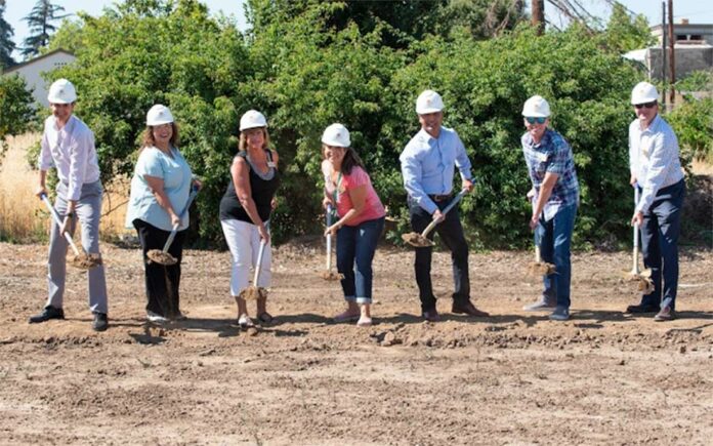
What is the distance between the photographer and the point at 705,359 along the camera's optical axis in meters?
9.20

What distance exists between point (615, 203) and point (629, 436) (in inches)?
366

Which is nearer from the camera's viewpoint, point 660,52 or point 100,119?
point 100,119

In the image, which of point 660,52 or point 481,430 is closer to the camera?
point 481,430

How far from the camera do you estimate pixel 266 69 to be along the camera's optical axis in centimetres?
1675

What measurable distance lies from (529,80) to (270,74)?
12.6ft

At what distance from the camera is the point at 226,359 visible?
365 inches

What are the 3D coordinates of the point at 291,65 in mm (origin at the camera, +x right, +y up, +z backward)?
(-953, 2310, -16375)

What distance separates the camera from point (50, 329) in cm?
1021

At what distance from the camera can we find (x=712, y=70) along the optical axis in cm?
3850

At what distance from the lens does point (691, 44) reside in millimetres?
69625

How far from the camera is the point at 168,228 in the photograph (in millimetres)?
10180

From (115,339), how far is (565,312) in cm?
419

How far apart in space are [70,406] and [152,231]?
2.61 meters

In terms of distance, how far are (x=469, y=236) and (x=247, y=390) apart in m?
8.04

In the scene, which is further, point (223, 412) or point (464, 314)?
point (464, 314)

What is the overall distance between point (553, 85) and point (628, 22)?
26.8ft

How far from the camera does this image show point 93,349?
31.8 feet

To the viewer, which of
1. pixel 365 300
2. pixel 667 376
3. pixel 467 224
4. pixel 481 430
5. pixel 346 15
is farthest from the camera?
pixel 346 15

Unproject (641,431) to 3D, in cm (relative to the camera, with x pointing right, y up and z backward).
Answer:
(182, -133, -713)

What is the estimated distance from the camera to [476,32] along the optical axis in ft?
101

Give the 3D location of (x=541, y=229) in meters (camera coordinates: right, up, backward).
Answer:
(1.79, -0.06, -10.82)

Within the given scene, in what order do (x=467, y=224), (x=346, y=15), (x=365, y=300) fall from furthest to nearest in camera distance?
(x=346, y=15) → (x=467, y=224) → (x=365, y=300)
